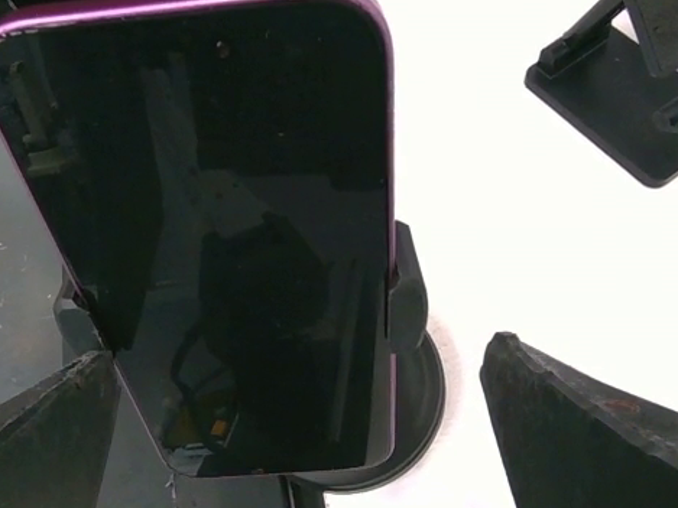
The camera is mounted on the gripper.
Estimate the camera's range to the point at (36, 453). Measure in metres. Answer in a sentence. The z-distance from the camera to the point at (36, 453) is 0.091 m.
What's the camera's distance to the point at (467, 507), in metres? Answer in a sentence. The depth of the point at (467, 507) is 0.311 m.
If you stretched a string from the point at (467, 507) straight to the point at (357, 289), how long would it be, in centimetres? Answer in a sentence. The straight-line distance between the point at (467, 507) and the point at (357, 289) is 21.7 cm.
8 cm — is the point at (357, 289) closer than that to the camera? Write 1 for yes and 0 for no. 0
